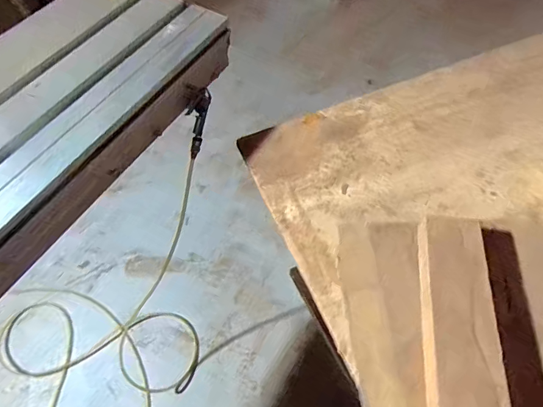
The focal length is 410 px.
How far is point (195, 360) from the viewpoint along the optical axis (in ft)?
4.425

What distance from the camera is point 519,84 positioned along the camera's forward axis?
0.952m

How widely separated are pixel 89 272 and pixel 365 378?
1.177 metres

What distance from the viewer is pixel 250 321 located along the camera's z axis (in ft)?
4.616

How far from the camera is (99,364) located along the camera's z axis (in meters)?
1.347

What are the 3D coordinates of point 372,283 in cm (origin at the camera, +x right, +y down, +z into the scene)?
(16.3, 12.6, 67.4)

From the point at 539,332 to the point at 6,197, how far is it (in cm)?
82.8

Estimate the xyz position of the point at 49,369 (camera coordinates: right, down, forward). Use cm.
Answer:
(-68.1, 50.3, 134.3)

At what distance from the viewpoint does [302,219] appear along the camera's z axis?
78.4 cm

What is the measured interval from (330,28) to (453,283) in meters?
1.728

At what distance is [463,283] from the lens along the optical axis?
0.603 meters

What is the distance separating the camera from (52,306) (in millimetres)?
1428

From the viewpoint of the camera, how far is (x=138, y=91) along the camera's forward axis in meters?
0.761

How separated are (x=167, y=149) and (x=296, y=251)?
1.112 m

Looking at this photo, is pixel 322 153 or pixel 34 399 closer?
pixel 322 153

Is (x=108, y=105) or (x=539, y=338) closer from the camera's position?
(x=539, y=338)

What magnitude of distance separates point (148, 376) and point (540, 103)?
4.304 feet

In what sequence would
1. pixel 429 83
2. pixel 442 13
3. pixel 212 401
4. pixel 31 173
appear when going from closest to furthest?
pixel 31 173 → pixel 429 83 → pixel 212 401 → pixel 442 13

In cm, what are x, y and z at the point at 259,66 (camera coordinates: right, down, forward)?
(-5.8, -66.4, 192.0)

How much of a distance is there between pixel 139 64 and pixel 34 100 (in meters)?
0.195

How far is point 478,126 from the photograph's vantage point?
88.3 centimetres

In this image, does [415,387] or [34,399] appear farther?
[34,399]

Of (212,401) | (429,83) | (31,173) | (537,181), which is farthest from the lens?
(212,401)
